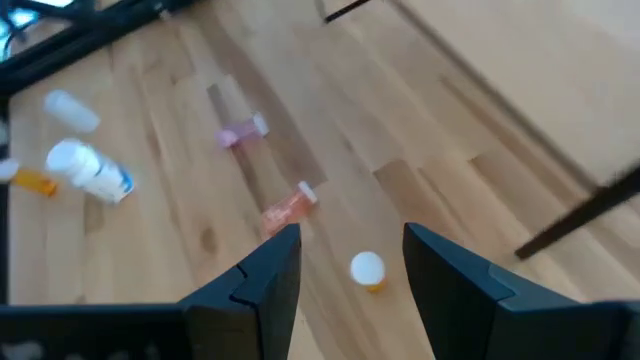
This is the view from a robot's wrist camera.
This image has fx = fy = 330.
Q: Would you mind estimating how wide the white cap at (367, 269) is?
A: Just about 2.7 centimetres.
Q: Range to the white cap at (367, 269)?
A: I'd estimate 25.5 centimetres.
